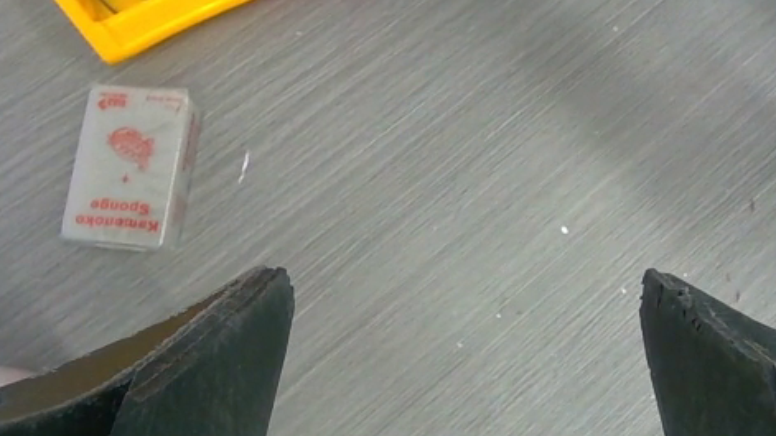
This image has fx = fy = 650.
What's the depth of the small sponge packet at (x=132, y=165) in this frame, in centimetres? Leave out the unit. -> 43.9
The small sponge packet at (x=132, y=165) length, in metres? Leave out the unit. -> 0.112
